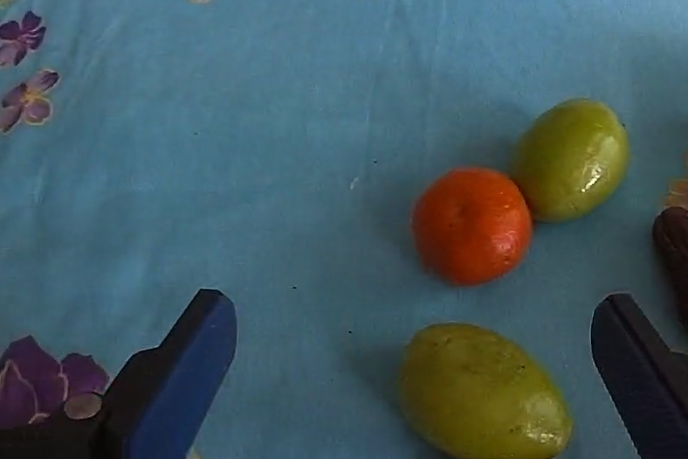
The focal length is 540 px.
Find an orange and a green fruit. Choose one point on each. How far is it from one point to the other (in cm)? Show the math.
Orange: at (470, 221), depth ~ 16.5 cm
Green fruit: at (475, 395), depth ~ 12.9 cm
Gap across the image ~ 4.2 cm
Depth gap = 16.5 - 12.9 = 3.6 cm
Total distance = sqrt(gap across the image**2 + depth gap**2) = sqrt(4.2**2 + 3.6**2) = 5.5 cm
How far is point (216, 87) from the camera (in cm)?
23.3
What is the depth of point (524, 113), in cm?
22.3
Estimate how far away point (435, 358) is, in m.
0.137
